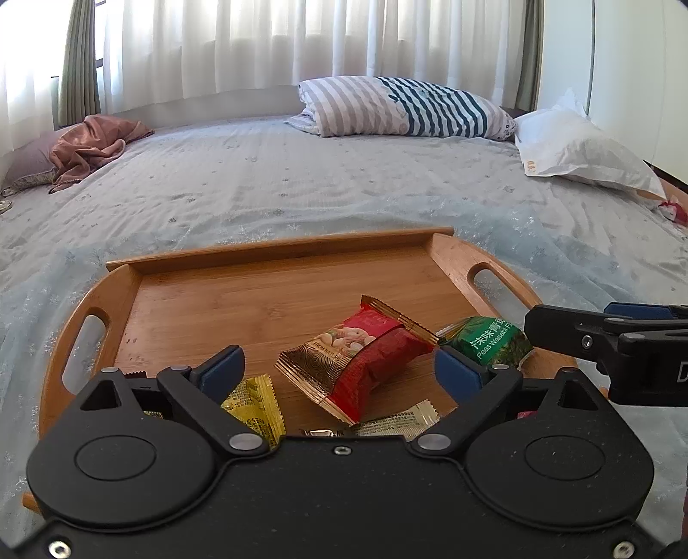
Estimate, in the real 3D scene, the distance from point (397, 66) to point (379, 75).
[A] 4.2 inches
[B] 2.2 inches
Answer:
[A] 4.2 inches
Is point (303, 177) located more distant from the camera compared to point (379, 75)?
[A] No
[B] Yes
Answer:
[A] No
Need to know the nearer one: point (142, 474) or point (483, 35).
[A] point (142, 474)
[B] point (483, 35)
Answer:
[A] point (142, 474)
